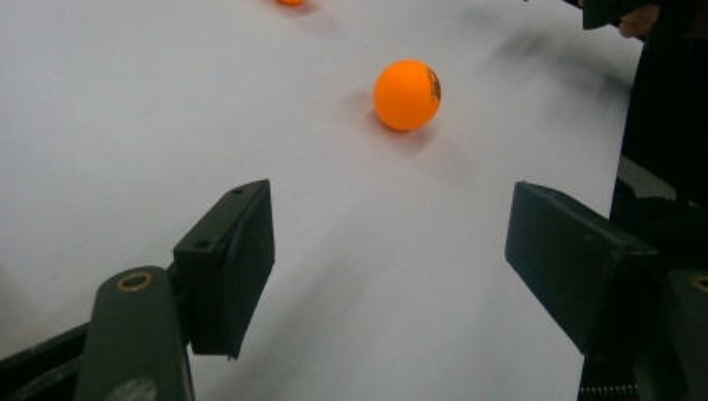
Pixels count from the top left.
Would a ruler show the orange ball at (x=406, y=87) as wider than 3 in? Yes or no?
no
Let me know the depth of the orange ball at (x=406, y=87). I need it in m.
0.199 m
